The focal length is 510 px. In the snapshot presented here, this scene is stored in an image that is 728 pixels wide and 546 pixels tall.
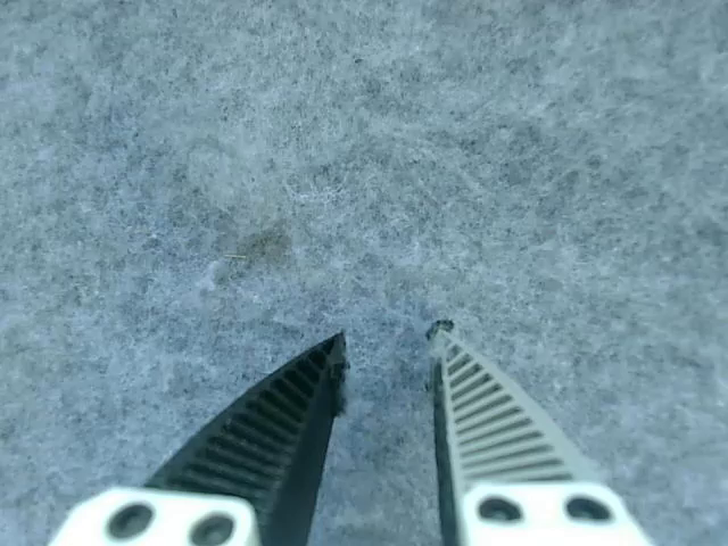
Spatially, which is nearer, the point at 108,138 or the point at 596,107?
the point at 596,107

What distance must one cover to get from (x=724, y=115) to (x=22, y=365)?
199mm

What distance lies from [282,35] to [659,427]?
0.14m

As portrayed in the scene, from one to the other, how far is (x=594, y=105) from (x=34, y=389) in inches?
6.77

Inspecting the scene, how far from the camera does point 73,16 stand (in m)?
0.16

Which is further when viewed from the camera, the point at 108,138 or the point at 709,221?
the point at 108,138

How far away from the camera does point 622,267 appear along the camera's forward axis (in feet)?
0.40

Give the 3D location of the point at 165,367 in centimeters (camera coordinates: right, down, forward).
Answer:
(-5.5, 2.7, 14.3)

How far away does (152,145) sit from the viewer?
0.15 meters

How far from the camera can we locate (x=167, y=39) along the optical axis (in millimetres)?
151

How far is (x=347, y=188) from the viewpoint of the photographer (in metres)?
0.14

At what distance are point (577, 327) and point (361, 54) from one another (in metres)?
0.09

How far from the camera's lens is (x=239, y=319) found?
0.14 metres

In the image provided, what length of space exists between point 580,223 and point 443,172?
0.04m

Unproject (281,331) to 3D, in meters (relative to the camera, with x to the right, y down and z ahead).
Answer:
(-0.022, 0.016, 0.137)

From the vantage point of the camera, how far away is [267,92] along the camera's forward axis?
0.469 feet

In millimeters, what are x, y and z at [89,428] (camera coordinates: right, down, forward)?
(-78, 45, 146)

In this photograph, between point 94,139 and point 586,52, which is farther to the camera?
point 94,139

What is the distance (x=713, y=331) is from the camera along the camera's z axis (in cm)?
11.7

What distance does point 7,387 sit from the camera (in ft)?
0.50

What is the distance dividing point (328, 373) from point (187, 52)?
0.10 meters
